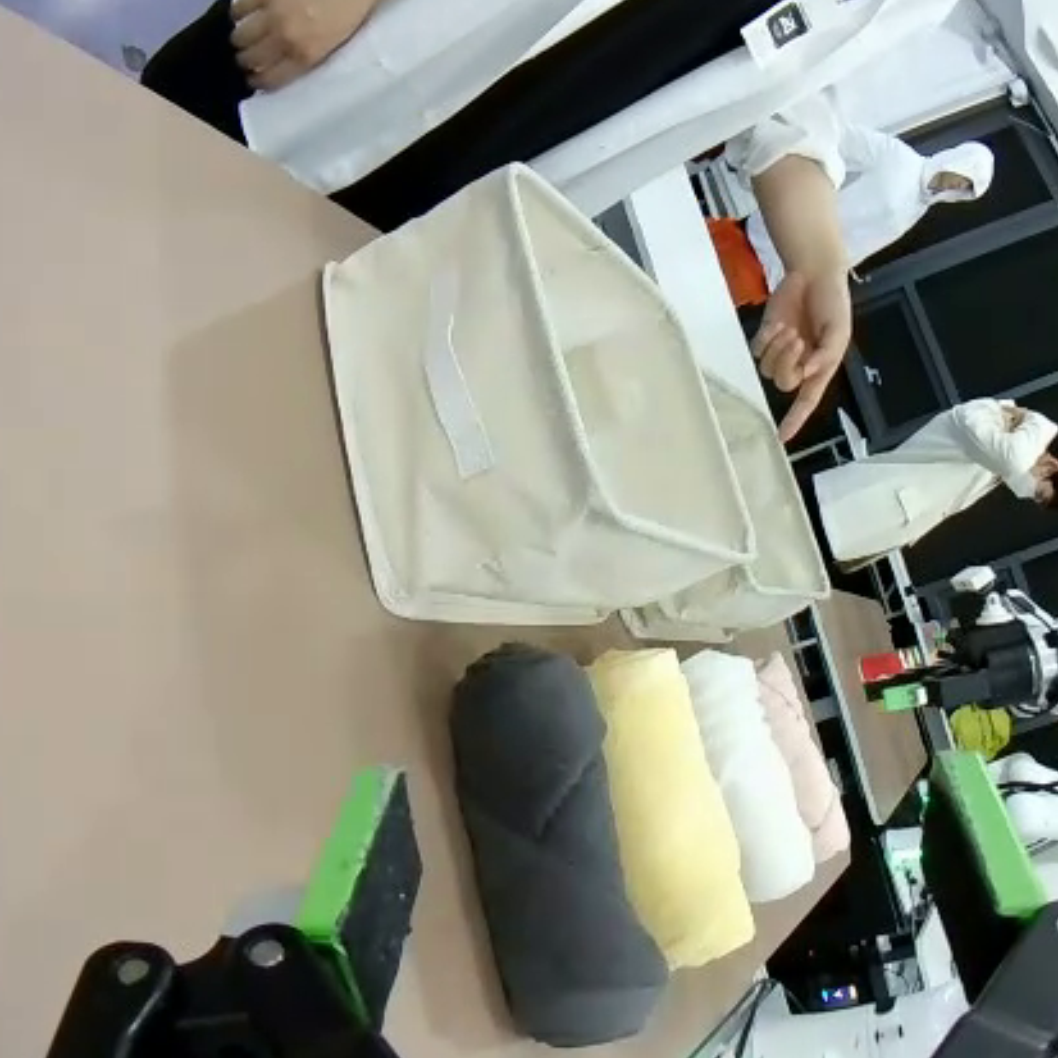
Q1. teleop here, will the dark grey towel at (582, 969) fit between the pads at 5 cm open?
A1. no

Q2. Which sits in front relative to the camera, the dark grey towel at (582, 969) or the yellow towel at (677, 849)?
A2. dark grey towel

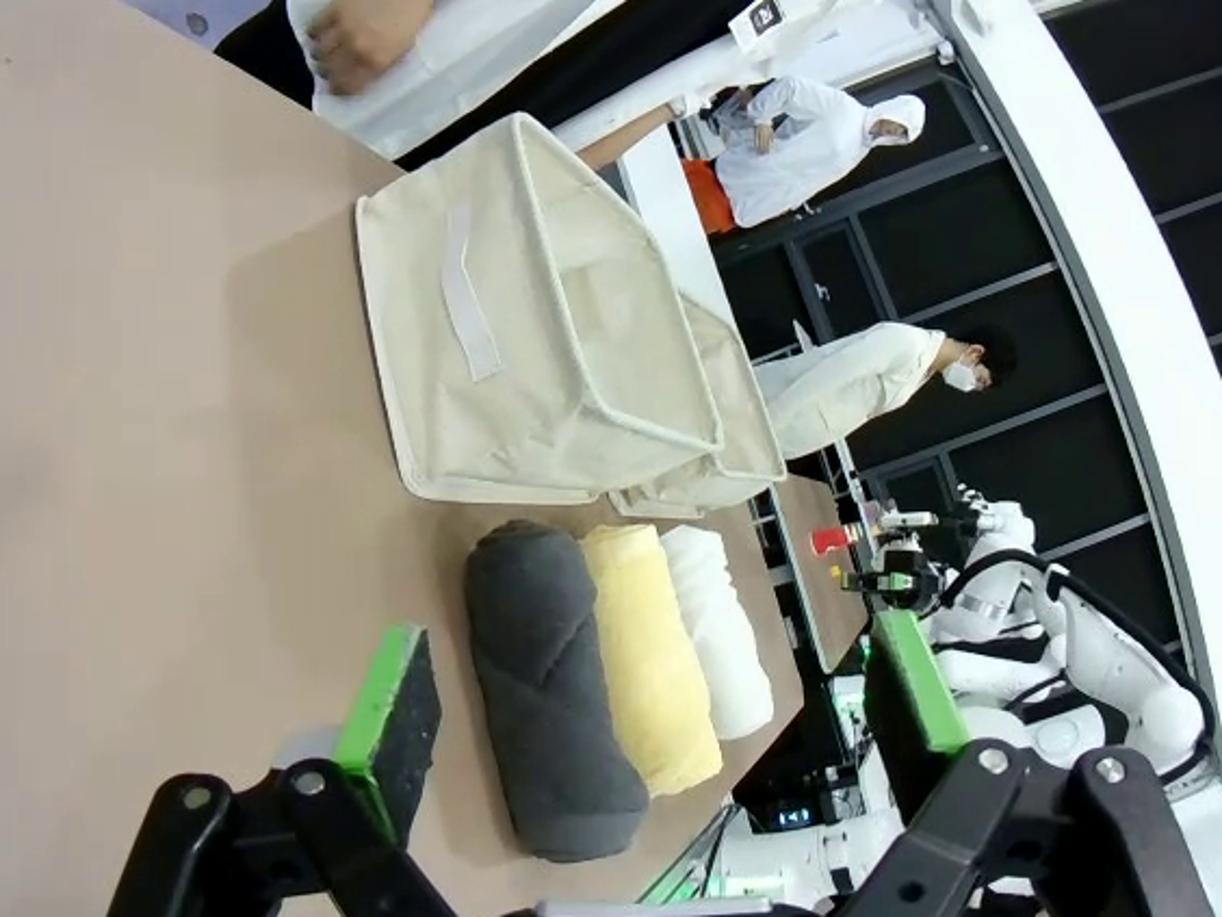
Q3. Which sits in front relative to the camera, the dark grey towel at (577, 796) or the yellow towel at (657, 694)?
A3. dark grey towel

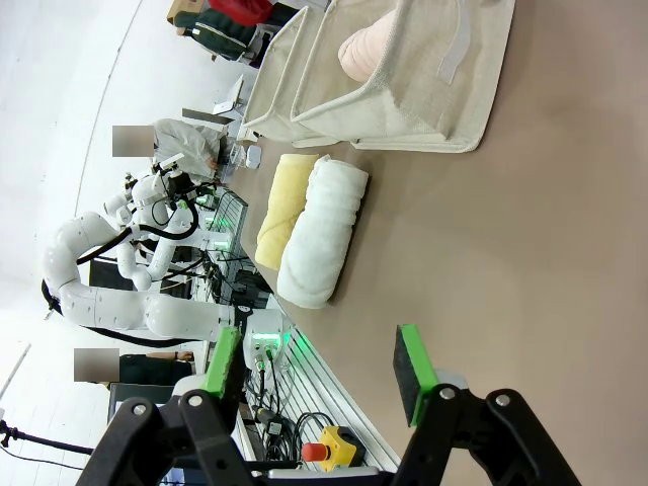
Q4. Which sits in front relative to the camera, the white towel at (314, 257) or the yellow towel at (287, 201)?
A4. white towel

